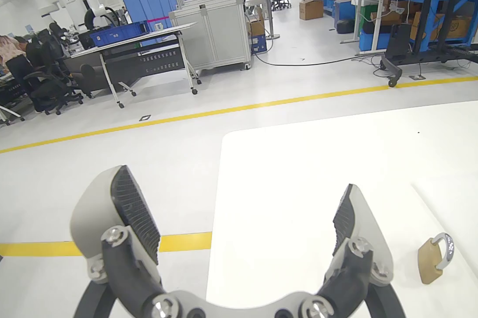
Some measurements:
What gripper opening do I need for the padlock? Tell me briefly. Something like 37mm.
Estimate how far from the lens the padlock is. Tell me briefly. Close to 225mm.
